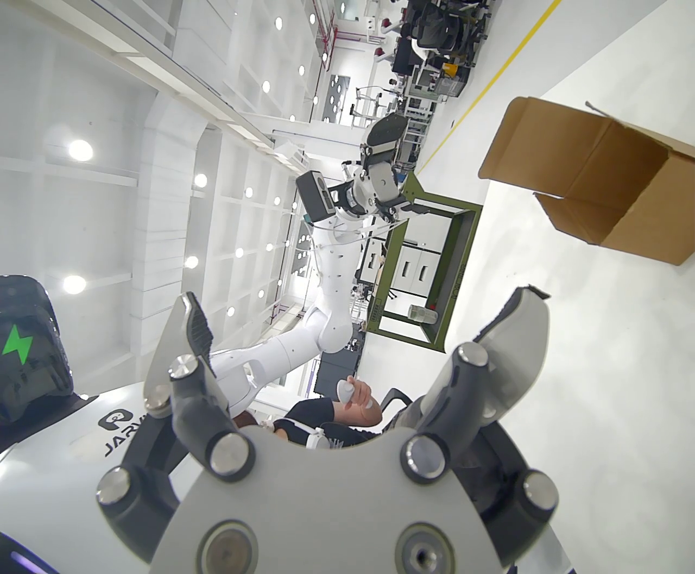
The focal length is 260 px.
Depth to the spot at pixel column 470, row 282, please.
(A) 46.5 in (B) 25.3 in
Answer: (B) 25.3 in
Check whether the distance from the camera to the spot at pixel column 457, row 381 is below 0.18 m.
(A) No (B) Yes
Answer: (B) Yes
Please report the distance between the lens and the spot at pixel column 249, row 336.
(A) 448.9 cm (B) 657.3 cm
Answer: (B) 657.3 cm
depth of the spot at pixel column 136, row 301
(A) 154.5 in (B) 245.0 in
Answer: (A) 154.5 in
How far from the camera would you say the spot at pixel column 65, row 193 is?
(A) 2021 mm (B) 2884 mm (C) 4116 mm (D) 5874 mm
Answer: (B) 2884 mm
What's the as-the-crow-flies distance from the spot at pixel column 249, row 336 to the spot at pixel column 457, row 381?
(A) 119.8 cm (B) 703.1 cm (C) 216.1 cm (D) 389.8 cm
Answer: (B) 703.1 cm
